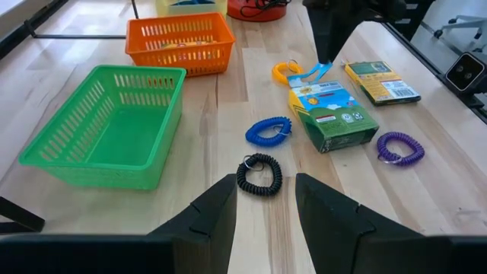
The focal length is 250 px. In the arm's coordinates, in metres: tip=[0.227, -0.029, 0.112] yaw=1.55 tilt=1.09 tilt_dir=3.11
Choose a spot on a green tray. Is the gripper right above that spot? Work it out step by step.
Green tray: at (100, 145)
Spot straight below the gripper: (254, 267)
Offset right in the image ≈ -0.177 m
Offset up in the image ≈ 0.126 m
Image right, in the arm's axes = (cos(yaw), sin(yaw)) = (cos(1.55), sin(1.55)) = (0.021, 1.000)
Image up, in the arm's axes = (-sin(yaw), cos(yaw)) = (-1.000, 0.021)
Move = offset right × image right + offset up × image up = -0.177 × (0.021, 1.000) + 0.126 × (-1.000, 0.021) = (-0.130, -0.174) m
Target = tip + move = (0.227, -0.029) + (-0.130, -0.174) = (0.097, -0.203) m
Length of the move = √((-0.130)² + (-0.174)²) = 0.217 m
Lined up (within 0.02 m)? 0.217 ≥ 0.02, so no
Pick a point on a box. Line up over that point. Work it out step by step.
Box: at (340, 125)
Spot straight below the gripper: (254, 267)
Offset right in the image ≈ 0.101 m
Offset up in the image ≈ 0.143 m
Image right, in the arm's axes = (cos(yaw), sin(yaw)) = (cos(1.55), sin(1.55)) = (0.021, 1.000)
Image up, in the arm's axes = (-sin(yaw), cos(yaw)) = (-1.000, 0.021)
Move = offset right × image right + offset up × image up = 0.101 × (0.021, 1.000) + 0.143 × (-1.000, 0.021) = (-0.141, 0.104) m
Target = tip + move = (0.227, -0.029) + (-0.141, 0.104) = (0.086, 0.075) m
Length of the move = √((-0.141)² + 0.104²) = 0.175 m
Lined up before the move (within 0.02 m)? 0.175 ≥ 0.02, so no
